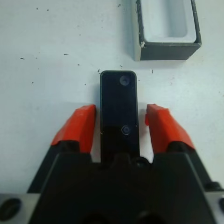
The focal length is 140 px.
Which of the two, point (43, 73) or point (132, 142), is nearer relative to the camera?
point (132, 142)

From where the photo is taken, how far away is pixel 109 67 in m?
0.122

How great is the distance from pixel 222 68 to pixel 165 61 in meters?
0.052

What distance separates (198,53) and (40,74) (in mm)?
137

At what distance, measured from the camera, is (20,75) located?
12.1cm

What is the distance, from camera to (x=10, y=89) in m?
0.118

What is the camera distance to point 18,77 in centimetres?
12.0

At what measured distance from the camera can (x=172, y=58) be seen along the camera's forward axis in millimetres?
119

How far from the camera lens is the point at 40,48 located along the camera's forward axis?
0.410 feet

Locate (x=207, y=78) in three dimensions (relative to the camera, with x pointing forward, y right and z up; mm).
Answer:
(118, 83, 29)

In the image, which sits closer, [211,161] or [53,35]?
[211,161]

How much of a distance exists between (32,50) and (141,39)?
0.091 metres

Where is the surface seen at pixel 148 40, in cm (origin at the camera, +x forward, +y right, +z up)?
(10.3, 2.6, 5.2)

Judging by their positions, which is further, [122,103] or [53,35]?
[53,35]

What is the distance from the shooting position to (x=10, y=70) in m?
0.121

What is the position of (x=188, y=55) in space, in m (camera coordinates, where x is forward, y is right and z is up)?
(0.115, 0.063, 0.047)

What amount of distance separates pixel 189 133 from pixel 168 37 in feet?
0.278

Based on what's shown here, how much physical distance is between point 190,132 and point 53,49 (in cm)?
13.5

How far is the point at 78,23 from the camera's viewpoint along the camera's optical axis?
12.9 centimetres

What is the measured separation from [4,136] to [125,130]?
9.4cm

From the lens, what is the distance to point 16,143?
0.363 feet
